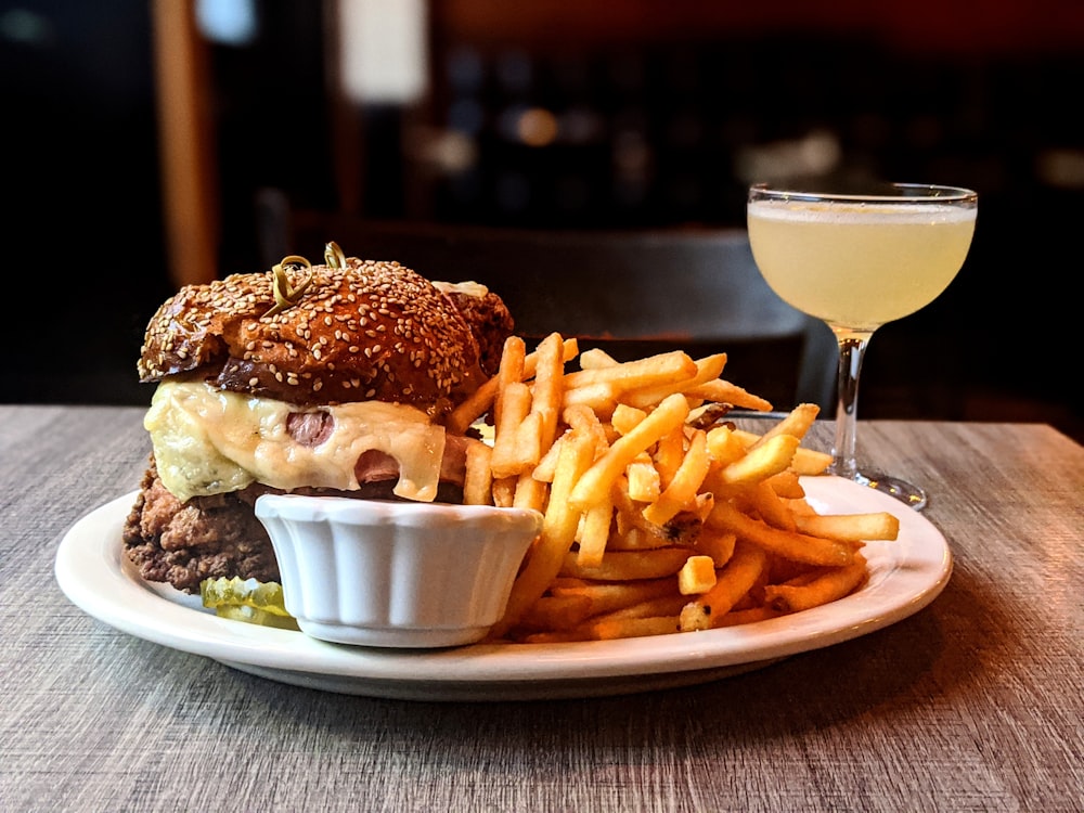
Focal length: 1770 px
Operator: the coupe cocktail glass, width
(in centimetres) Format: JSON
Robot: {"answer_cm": 9.1}
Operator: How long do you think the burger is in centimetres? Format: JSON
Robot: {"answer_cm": 14.9}
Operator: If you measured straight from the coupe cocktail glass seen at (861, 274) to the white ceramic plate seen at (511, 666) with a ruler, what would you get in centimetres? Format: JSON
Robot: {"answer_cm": 34.1}
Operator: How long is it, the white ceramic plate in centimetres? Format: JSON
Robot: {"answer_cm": 27.3}
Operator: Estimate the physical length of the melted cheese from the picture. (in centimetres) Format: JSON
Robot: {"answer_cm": 10.3}
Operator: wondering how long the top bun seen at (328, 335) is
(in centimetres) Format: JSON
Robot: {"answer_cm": 12.7}
